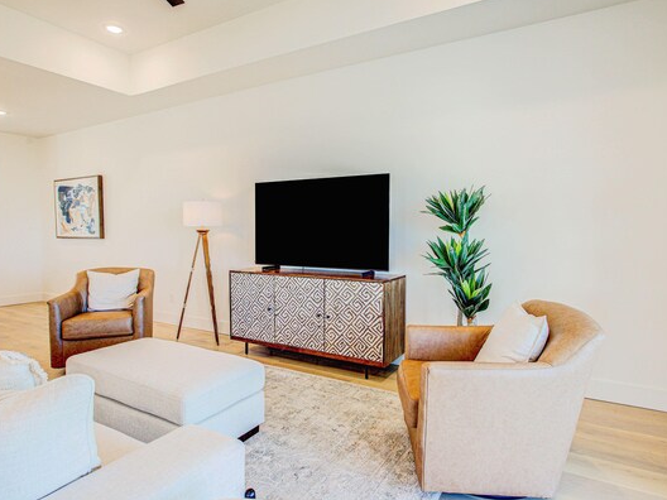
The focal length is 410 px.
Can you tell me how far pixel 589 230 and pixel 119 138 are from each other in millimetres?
5669

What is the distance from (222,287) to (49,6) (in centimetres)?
305

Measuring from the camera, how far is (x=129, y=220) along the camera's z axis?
5.63 m

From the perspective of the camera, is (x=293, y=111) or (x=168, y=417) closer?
(x=168, y=417)

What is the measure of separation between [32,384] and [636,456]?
2.81 m

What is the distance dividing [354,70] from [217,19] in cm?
134

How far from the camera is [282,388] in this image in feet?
10.3

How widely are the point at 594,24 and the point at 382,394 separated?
9.85ft

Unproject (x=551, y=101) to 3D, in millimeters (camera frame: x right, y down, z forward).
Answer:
(1586, -1082, 3002)

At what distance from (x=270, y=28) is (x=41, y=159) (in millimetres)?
5401

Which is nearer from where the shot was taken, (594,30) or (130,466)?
(130,466)

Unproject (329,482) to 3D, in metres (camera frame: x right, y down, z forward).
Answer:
(-0.02, 1.12, 1.99)

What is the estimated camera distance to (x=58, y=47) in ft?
12.7

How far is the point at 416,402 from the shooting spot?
1929 millimetres

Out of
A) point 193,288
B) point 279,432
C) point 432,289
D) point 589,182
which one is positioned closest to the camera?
point 279,432

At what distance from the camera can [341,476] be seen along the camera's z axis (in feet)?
6.69

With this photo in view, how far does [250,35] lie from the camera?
3.66 m

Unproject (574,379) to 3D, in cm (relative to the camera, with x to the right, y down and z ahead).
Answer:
(99, 53, 170)

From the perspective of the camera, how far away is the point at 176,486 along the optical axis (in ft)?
3.30

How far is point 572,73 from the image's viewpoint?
2.93 metres

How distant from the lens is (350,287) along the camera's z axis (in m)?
3.29

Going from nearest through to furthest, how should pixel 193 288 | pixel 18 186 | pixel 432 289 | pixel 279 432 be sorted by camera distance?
pixel 279 432 < pixel 432 289 < pixel 193 288 < pixel 18 186

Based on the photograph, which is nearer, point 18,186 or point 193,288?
point 193,288
